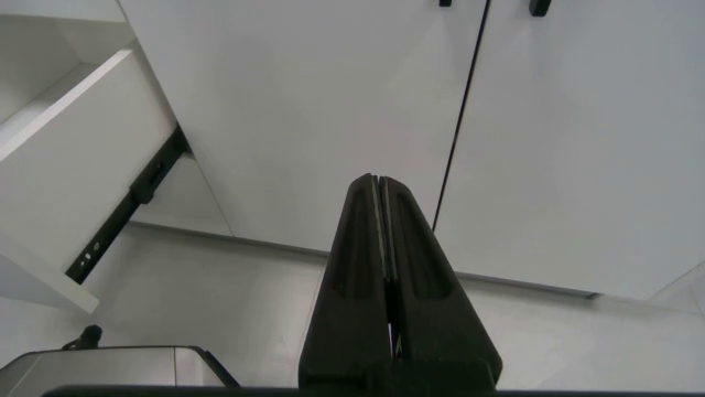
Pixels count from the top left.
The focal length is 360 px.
- foreground pick, the spot at pixel column 324, row 19 vs the spot at pixel column 73, row 35: the spot at pixel column 324, row 19
- camera-to-spot at pixel column 291, row 218 distance: 0.641 meters
- greater camera distance (the spot at pixel column 217, row 245, the spot at pixel column 517, row 297): the spot at pixel column 217, row 245
- depth at the spot at pixel column 506, row 107: 0.383 meters
- the spot at pixel column 269, row 190 camera depth: 0.588 meters
- the spot at pixel column 517, row 297 distance from the spot at pixel column 269, row 190: 0.492 meters
